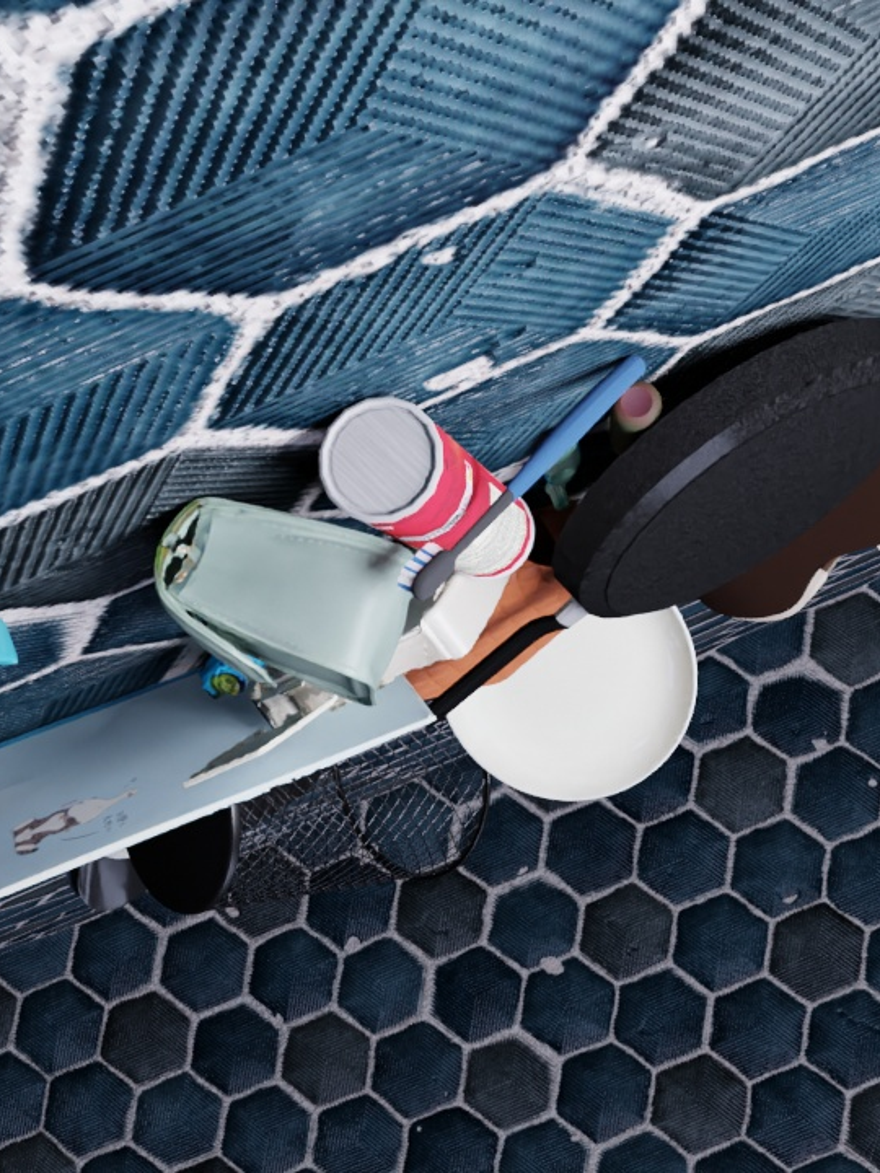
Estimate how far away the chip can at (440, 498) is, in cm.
68.4
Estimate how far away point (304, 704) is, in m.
0.78
